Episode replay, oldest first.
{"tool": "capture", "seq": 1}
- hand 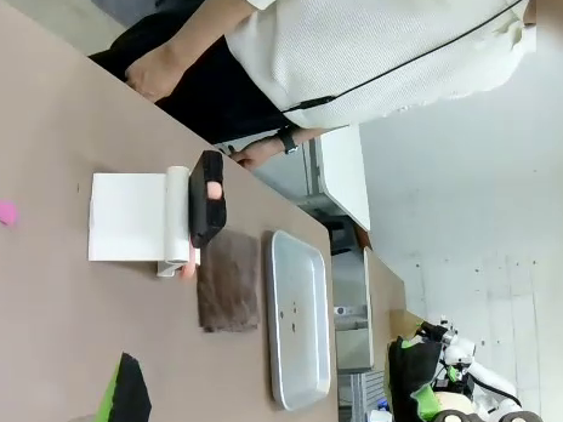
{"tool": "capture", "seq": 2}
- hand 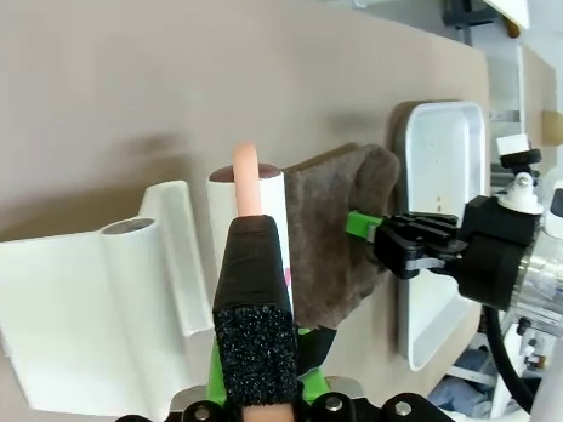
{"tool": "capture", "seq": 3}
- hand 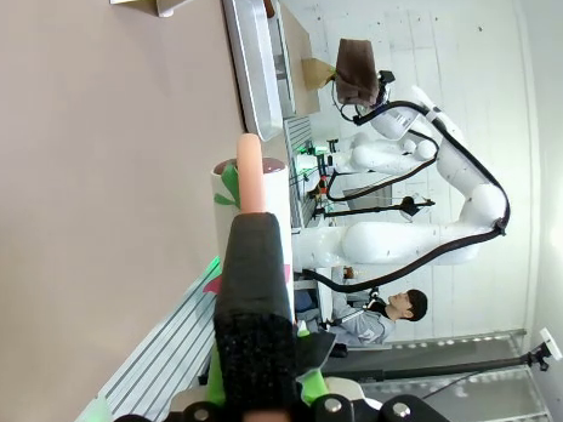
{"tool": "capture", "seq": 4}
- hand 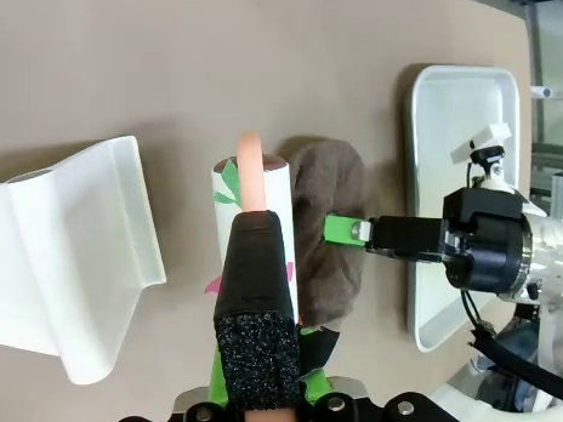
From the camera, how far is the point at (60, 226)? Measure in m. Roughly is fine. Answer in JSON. {"answer_m": 0.2}
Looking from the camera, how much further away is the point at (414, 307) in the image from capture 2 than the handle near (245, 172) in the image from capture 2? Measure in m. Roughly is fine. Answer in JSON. {"answer_m": 0.4}
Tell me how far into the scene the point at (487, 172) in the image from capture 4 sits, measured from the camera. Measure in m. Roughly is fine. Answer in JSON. {"answer_m": 0.4}
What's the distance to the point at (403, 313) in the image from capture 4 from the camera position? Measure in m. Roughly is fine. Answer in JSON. {"answer_m": 0.5}
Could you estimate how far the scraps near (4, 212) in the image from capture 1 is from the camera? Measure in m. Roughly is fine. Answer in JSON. {"answer_m": 0.4}
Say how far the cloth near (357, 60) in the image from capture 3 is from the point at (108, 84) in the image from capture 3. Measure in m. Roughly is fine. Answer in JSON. {"answer_m": 0.7}
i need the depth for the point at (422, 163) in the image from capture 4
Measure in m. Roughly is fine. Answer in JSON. {"answer_m": 0.5}
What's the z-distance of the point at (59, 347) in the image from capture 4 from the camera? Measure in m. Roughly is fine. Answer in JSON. {"answer_m": 0.2}
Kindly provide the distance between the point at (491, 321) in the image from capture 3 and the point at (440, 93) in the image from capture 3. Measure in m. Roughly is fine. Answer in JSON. {"answer_m": 2.5}
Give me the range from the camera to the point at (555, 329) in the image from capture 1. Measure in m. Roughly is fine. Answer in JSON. {"answer_m": 3.4}
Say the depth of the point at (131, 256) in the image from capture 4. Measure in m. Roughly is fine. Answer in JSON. {"answer_m": 0.3}
